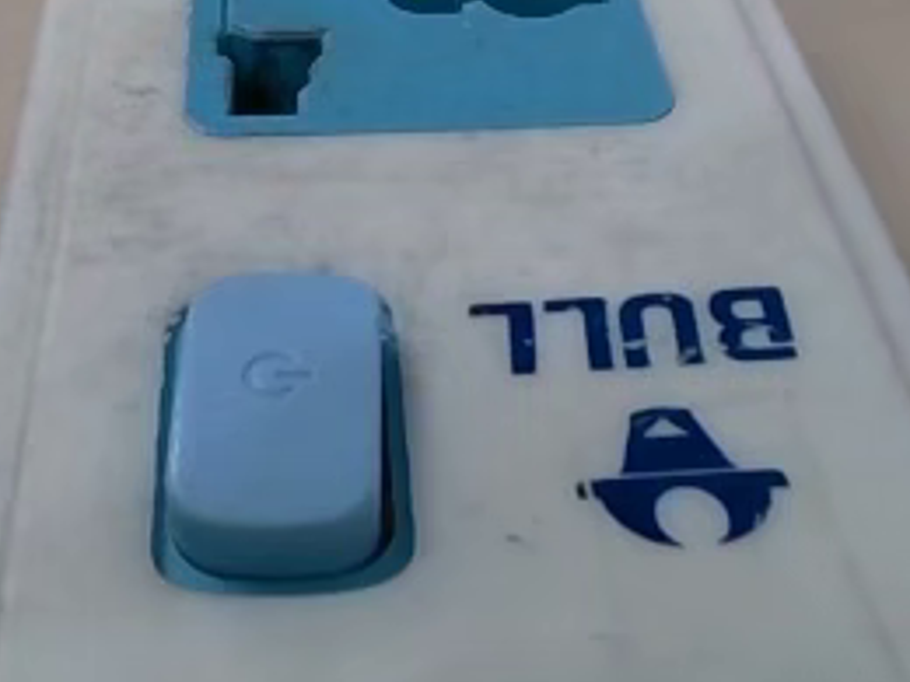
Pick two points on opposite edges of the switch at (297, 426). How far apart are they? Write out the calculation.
True size ≈ 1.0 cm
Opposite edges: (169, 426), (383, 426)
Size in the image = 383 - 169 = 214 px
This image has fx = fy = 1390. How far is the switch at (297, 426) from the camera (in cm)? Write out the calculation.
Distance from the camera = focal length * true size / size in the image = 1390 * 1.0 / 214 = 6.5 cm
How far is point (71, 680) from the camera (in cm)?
6.0
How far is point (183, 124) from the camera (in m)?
0.085
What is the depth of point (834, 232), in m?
0.078
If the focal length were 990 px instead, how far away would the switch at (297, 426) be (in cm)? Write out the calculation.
Distance from the camera = focal length * true size / size in the image = 990 * 1.0 / 214 = 4.6 cm
